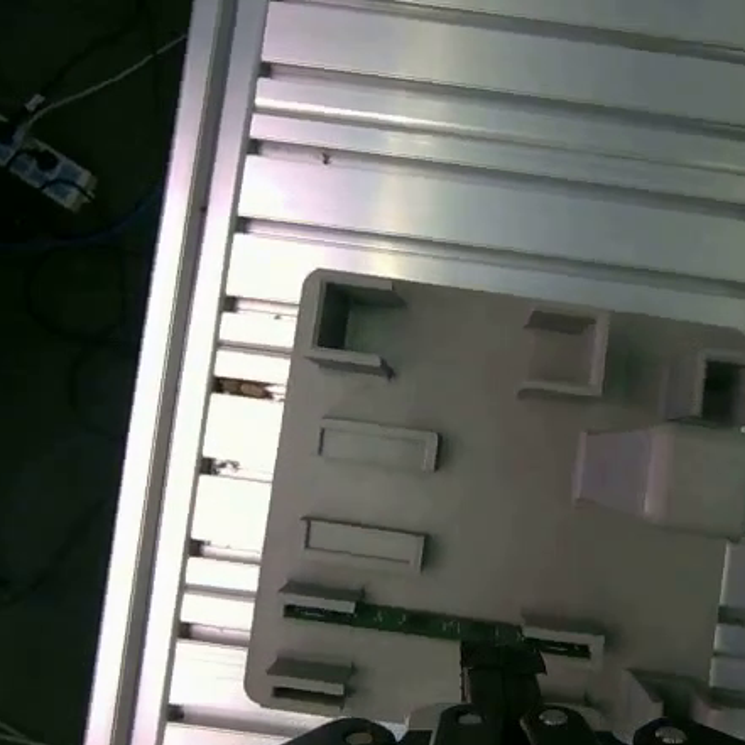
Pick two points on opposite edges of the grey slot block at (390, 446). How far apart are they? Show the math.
Actual size: about 5.4 cm
Edge pixels: (320, 437), (436, 453)
Size in pixels = sqrt((436 - 320)^2 + (453 - 437)^2) = 117 px
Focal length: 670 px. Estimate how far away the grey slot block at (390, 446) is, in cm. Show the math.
Distance from the camera = focal length * actual size / size in pixels = 670 * 5.4 / 117 = 30.9 cm
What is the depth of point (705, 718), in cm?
28.3
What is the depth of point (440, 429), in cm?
31.7
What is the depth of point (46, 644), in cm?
112.9
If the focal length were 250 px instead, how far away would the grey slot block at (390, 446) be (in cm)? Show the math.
Distance from the camera = focal length * actual size / size in pixels = 250 * 5.4 / 117 = 11.5 cm
